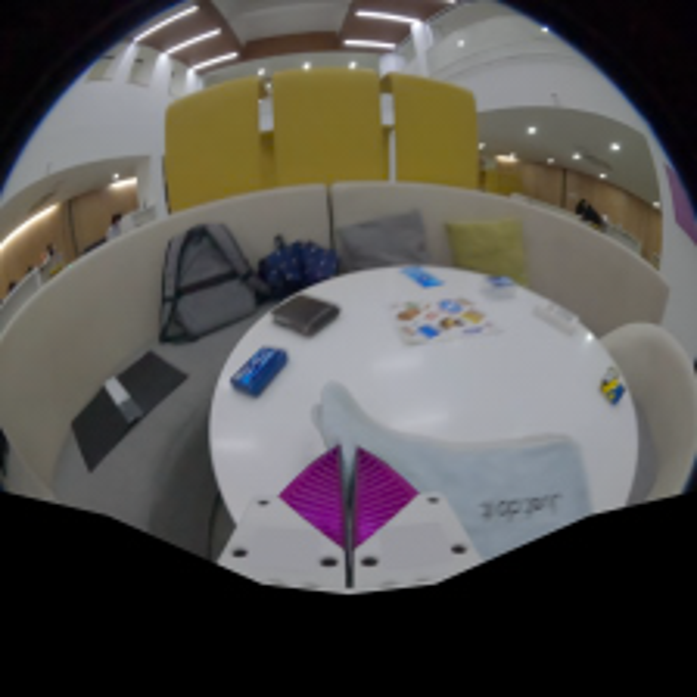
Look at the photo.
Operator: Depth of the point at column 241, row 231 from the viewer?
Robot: Roughly 42.8in
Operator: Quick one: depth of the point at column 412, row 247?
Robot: Roughly 46.1in
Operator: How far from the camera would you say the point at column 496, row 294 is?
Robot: Roughly 23.3in
